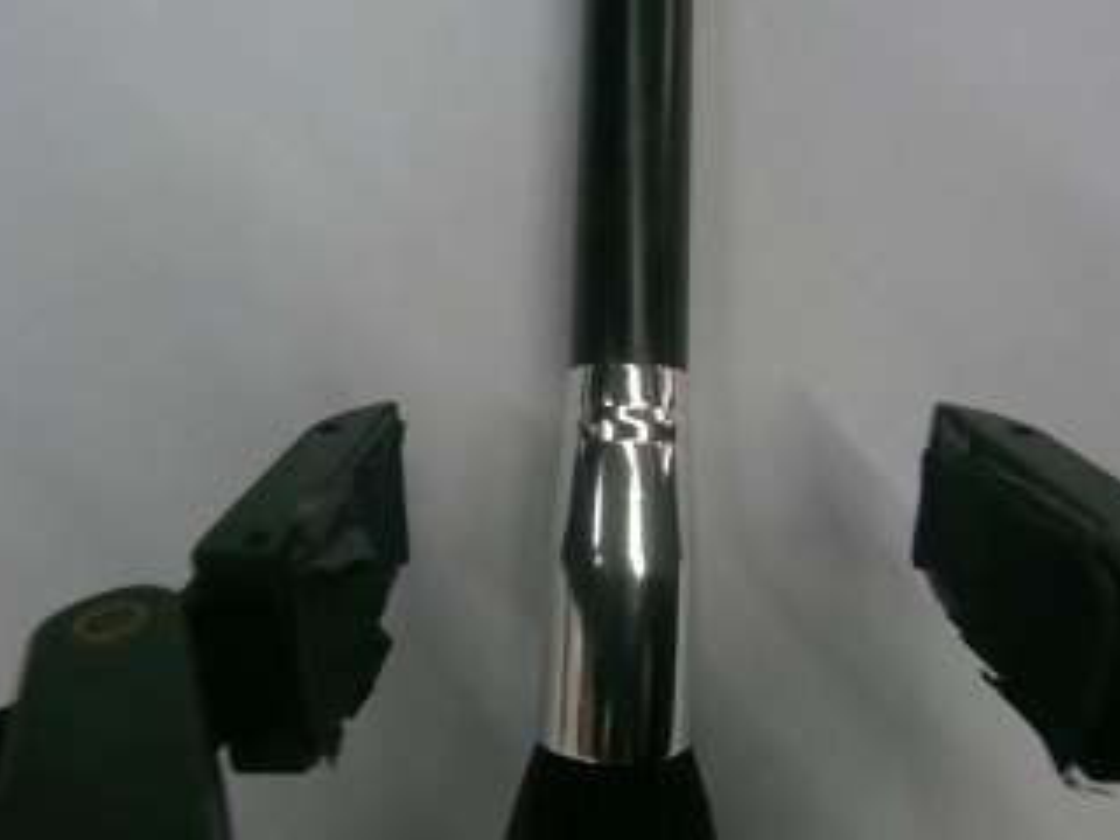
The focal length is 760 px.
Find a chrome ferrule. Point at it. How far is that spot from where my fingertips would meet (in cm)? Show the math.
Where the fingertips would meet: at (650, 463), depth ≈ 11.2 cm
Chrome ferrule: at (621, 568), depth ≈ 9.6 cm
Forward = object depth - fingertip depth = 9.6 - 11.2 = -1.6 cm
Right of the fingertips ≈ -0.5 cm
Down from the fingertips ≈ 1.2 cm
Total distance = sqrt(forward^2 + right^2 + down^2) = sqrt((-1.6)^2 + (-0.5)^2 + 1.2^2) = 2.1 cm
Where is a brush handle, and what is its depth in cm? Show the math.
Pixel: (631, 327)
Opposite edges: (577, 182), (686, 185)
Apparent span = sqrt((686 - 577)^2 + (185 - 182)^2) = 109 px
True span ≈ 1.5 cm
Depth = focal length * true span / apparent span = 760 * 1.5 / 109 = 10.5 cm
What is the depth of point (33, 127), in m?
0.12
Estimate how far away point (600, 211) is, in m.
0.10
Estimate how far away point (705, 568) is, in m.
0.12
